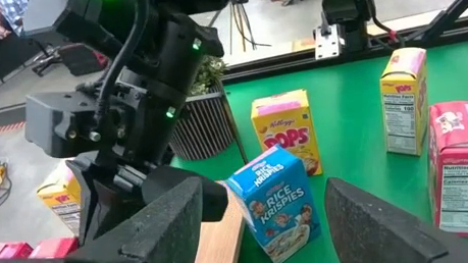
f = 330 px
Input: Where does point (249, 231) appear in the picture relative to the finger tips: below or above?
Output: Below
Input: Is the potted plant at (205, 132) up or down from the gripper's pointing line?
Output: Down
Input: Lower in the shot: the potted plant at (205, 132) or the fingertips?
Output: The fingertips
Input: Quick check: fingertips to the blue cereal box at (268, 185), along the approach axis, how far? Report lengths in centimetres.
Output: Approx. 18.9 cm
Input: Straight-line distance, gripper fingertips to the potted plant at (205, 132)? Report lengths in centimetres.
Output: Approx. 44.6 cm
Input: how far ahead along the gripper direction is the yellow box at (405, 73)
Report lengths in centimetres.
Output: Approx. 29.0 cm
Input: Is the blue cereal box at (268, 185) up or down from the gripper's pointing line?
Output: Down
